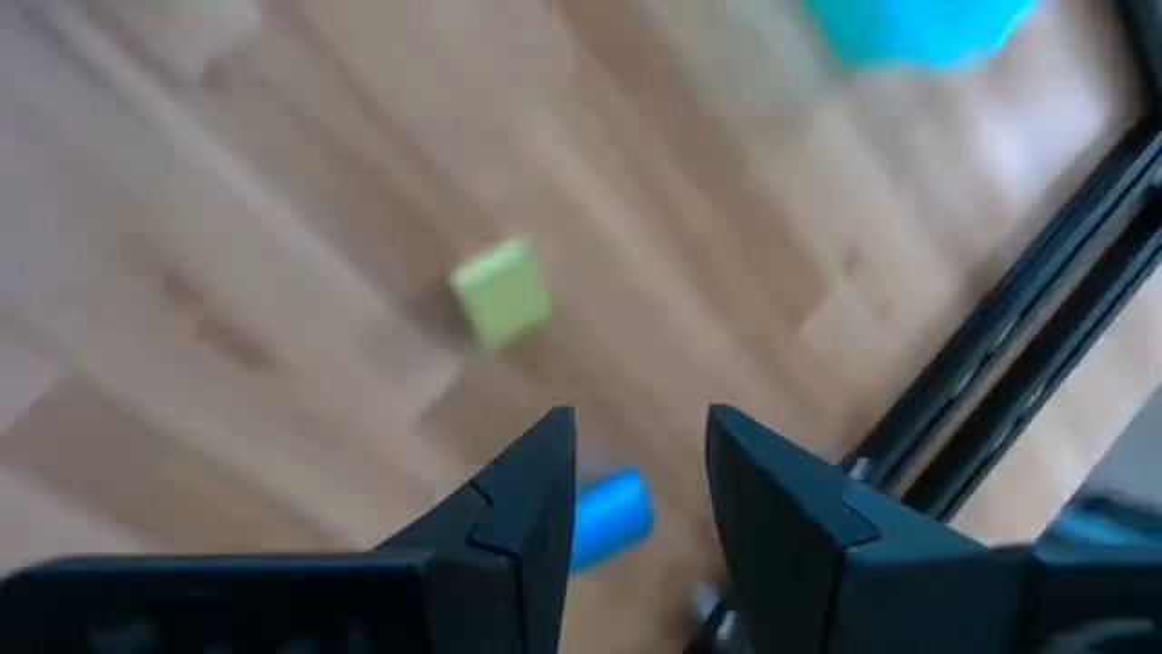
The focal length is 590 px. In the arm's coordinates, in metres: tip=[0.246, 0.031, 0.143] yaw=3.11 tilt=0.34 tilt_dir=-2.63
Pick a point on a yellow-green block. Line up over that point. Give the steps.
Yellow-green block: pixel (498, 287)
Spot straight below the gripper: (523, 316)
Offset right in the image ≈ -0.009 m
Offset up in the image ≈ 0.012 m
Image right, in the arm's axes = (cos(yaw), sin(yaw)) = (cos(3.11), sin(3.11)) = (-1.000, 0.032)
Image up, in the arm's axes = (-sin(yaw), cos(yaw)) = (-0.032, -1.000)
Move = offset right × image right + offset up × image up = -0.009 × (-1.000, 0.032) + 0.012 × (-0.032, -1.000) = (0.009, -0.012) m
Target = tip + move = (0.246, 0.031) + (0.009, -0.012) = (0.255, 0.019) m
Length of the move = √(0.009² + (-0.012)²) = 0.015 m
Already lined up (within 0.02 m)? 0.015 < 0.02, so yes
